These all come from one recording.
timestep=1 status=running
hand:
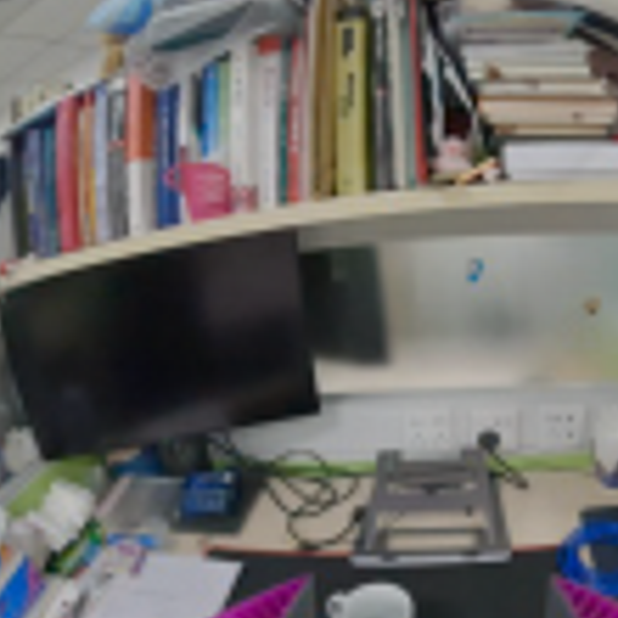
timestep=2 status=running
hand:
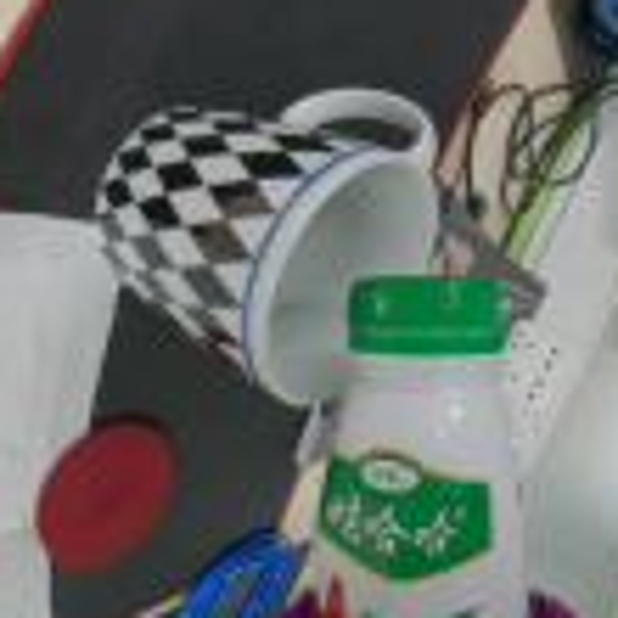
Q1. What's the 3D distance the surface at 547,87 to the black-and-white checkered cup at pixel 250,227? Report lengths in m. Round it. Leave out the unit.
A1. 0.44

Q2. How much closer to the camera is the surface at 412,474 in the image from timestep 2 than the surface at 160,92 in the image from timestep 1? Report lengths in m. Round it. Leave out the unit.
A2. 0.54

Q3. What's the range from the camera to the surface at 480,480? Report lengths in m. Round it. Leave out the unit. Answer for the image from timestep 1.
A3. 0.70

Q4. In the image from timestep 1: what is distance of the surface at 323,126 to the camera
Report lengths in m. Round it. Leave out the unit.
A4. 0.56

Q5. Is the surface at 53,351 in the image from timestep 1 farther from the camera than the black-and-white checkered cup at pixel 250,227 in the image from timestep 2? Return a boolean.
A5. True

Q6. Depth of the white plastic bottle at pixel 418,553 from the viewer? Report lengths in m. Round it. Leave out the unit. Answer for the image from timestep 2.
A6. 0.09

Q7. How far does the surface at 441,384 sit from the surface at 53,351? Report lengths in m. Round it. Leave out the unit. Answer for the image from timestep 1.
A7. 0.70

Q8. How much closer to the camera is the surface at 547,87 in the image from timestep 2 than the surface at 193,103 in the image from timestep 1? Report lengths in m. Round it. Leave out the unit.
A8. 0.20

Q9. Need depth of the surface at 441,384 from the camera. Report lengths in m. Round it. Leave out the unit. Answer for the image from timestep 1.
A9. 0.84

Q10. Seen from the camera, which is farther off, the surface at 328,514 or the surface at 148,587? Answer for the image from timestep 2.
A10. surface at 148,587

